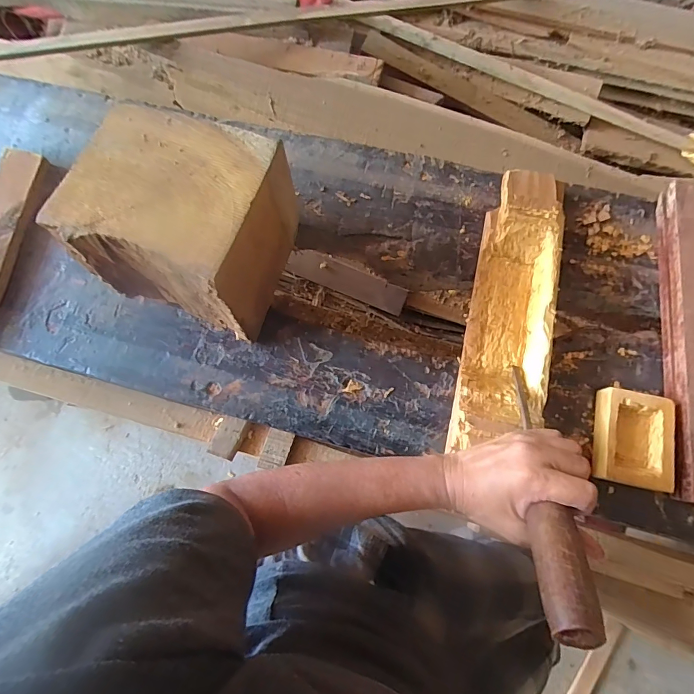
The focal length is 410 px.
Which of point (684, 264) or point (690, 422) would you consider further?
point (684, 264)

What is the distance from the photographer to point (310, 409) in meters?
0.47

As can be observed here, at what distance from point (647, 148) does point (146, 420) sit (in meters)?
1.31

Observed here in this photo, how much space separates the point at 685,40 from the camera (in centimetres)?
102.4

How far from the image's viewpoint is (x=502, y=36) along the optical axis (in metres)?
1.11

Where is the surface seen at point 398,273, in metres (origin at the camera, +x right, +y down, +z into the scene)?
(0.067, -0.095, 0.524)

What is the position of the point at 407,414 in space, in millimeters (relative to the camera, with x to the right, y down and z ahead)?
(68, 76, 459)

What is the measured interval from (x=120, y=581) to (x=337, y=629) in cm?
22.8

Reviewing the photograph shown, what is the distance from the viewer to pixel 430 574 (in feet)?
1.58

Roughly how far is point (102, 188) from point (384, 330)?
1.461ft

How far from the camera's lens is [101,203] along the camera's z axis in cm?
37.6

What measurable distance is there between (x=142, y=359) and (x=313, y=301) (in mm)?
544

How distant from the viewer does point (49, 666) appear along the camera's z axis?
12.8cm

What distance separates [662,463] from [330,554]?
1.164 ft

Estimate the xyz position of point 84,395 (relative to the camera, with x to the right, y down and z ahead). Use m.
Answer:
(-0.374, 0.069, 0.578)

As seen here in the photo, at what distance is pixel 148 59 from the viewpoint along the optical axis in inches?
38.04

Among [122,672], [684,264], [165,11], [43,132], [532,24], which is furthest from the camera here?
[532,24]

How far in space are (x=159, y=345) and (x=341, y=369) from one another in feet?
0.73

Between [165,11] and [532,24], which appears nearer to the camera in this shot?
[165,11]

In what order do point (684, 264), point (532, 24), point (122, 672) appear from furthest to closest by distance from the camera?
point (532, 24) → point (684, 264) → point (122, 672)

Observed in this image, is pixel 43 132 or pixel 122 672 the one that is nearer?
pixel 122 672

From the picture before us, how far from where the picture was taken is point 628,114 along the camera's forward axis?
1.05 m

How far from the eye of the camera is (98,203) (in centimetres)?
37.6
